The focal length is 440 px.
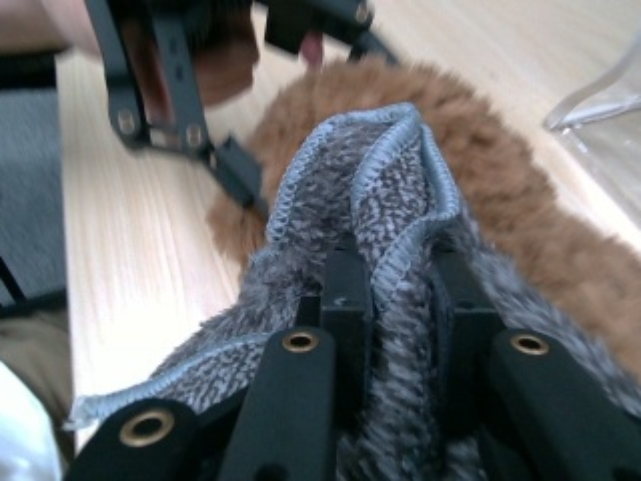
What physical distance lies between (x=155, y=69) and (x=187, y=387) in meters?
0.118

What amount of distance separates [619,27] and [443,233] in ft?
1.513

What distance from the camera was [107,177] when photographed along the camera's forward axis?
302 millimetres

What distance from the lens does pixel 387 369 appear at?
79mm

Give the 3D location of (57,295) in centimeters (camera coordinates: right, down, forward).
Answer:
(-25.0, 5.3, 42.8)

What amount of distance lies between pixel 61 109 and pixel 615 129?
42.9cm

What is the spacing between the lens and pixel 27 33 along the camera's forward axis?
227mm

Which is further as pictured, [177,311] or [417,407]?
[177,311]

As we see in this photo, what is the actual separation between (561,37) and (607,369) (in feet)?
1.413

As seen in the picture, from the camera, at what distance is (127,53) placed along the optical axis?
153mm

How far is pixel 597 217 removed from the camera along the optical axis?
10.70 inches

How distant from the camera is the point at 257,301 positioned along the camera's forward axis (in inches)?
4.29

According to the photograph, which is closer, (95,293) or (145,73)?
(145,73)

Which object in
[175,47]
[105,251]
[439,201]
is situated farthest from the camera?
[105,251]

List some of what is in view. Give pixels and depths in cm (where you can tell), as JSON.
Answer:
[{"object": "brown toy", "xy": [541, 241]}, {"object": "cloth", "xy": [383, 189], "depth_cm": 10.7}]

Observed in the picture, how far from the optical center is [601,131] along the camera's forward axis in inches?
12.64

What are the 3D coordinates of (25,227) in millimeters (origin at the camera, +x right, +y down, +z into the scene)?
(-751, -33, 1148)

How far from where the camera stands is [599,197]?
282 millimetres
